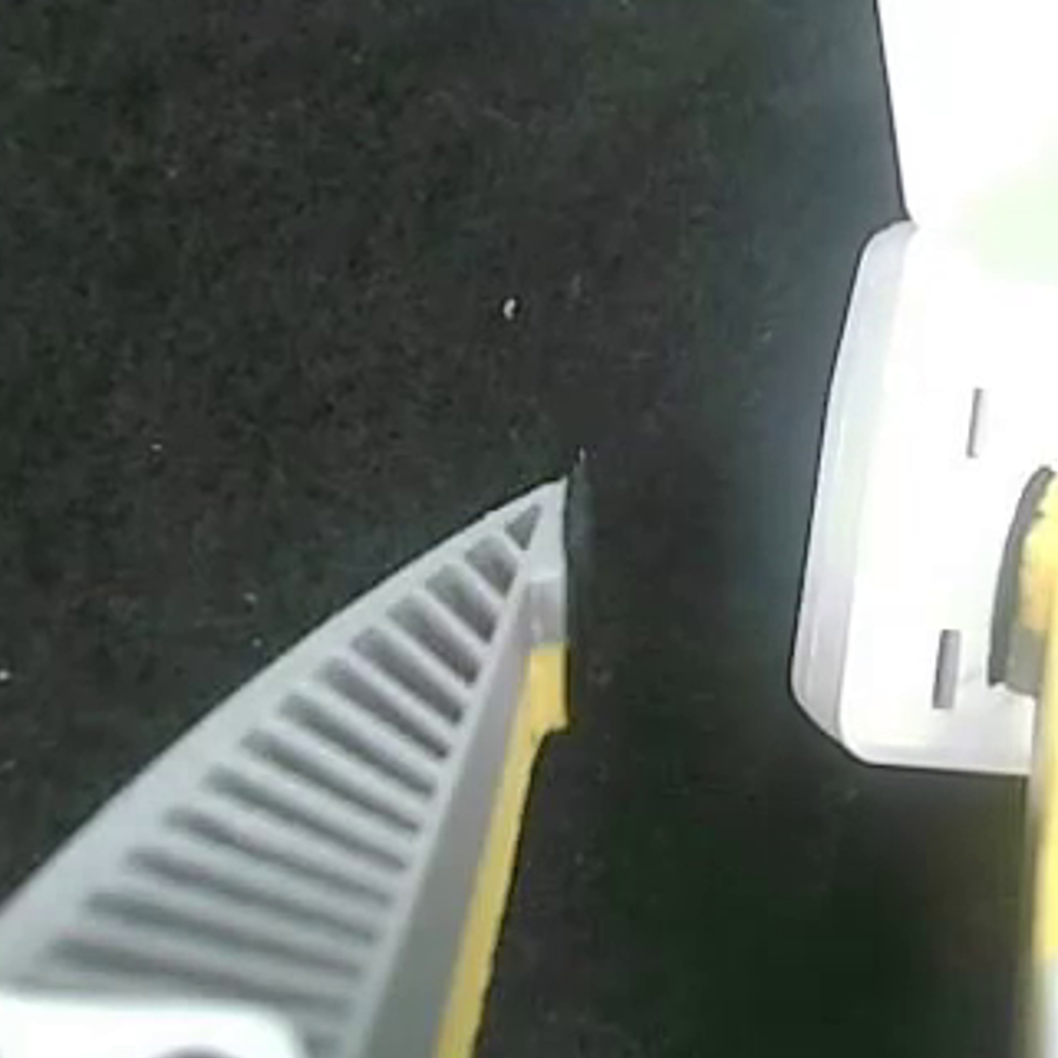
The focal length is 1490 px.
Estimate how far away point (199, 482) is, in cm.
14.1
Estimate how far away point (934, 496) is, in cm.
13.3
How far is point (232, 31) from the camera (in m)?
0.142
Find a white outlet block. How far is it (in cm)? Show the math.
Pixel: (977, 380)
Endpoints: (958, 770), (1025, 284)
Span in pixels = sqrt((1025 - 958)**2 + (770 - 284)**2) = 491 px
Actual span ~ 4.4 cm
Distance from the camera = focal length * actual span / span in pixels = 1490 * 4.4 / 491 = 13.4 cm
